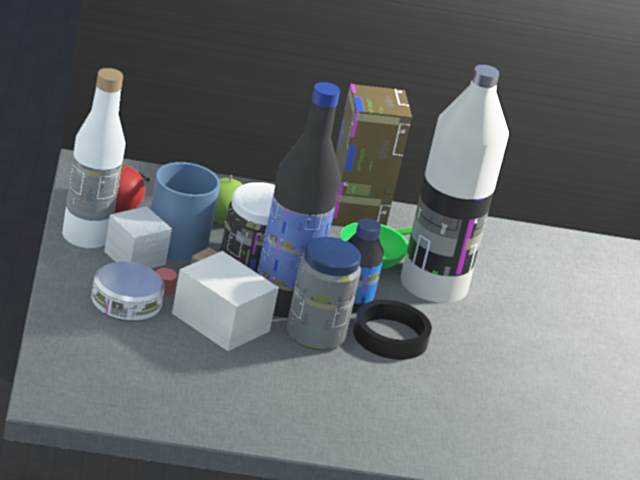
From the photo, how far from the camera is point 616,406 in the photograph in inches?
107.23

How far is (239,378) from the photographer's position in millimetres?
2630

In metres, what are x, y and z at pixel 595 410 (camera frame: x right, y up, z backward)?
(0.332, -0.205, -2.708)

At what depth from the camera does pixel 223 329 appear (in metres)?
2.67

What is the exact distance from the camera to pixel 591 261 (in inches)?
118.34

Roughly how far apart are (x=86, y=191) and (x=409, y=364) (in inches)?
17.71

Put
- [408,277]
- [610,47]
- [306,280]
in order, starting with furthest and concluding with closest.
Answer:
[610,47]
[408,277]
[306,280]

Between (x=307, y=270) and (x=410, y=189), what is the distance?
2.602 feet

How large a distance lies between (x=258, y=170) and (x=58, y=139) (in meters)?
1.00

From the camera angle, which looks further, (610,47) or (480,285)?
(610,47)

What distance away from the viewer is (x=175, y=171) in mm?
2839

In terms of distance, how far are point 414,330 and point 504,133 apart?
267 mm

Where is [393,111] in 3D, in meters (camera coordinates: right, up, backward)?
(0.094, 0.165, -2.886)

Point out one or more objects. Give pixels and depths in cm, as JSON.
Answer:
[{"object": "cylinder", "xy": [168, 280], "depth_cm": 273.7}, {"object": "cube", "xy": [138, 238], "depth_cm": 275.0}]

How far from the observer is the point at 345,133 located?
2.93m

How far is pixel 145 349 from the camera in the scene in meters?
2.65

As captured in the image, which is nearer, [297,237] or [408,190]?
[297,237]

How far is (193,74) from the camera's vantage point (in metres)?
3.33
